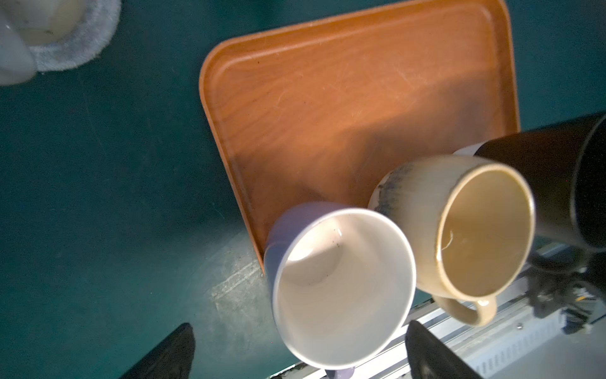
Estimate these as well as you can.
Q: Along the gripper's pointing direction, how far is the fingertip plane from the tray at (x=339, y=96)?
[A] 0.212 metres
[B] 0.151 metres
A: [B]
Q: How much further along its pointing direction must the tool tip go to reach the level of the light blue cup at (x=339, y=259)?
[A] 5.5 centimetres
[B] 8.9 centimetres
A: [B]
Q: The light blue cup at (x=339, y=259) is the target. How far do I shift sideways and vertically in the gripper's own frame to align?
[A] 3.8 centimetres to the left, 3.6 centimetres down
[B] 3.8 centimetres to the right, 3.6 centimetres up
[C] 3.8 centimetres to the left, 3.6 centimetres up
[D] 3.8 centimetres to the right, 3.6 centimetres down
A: [D]
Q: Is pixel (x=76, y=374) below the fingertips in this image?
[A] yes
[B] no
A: [A]
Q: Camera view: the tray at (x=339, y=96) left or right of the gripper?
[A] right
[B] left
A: [A]
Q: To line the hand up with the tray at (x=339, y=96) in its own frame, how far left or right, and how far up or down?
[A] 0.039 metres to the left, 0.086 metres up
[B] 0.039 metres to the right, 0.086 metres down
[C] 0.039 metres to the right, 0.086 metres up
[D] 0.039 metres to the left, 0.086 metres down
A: [C]
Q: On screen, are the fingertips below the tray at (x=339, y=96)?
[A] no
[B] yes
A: [B]
